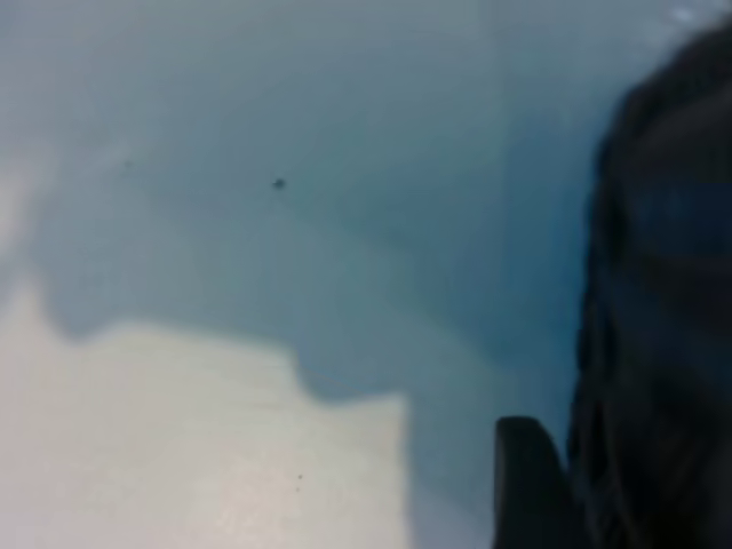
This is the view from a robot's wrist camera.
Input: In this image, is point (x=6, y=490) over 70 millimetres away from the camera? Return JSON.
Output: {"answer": true}
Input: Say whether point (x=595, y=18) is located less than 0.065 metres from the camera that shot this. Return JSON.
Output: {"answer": false}
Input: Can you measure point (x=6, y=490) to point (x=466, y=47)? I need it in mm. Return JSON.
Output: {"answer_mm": 133}
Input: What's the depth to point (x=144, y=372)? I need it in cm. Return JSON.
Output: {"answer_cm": 12.4}
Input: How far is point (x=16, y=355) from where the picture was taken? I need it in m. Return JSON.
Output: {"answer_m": 0.122}
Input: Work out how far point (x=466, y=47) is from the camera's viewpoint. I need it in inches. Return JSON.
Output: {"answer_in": 4.9}
